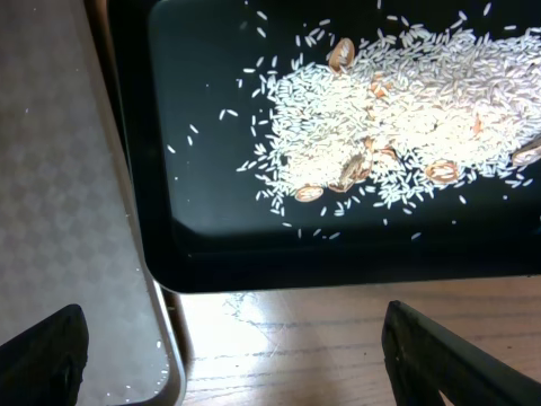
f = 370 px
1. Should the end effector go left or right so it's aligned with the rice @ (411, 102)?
Should be right.
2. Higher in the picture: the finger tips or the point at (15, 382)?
The finger tips are higher in the picture.
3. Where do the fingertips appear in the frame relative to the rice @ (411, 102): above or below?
In the frame, the fingertips are below the rice @ (411, 102).
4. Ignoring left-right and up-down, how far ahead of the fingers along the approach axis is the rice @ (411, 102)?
Around 6.1 inches forward.
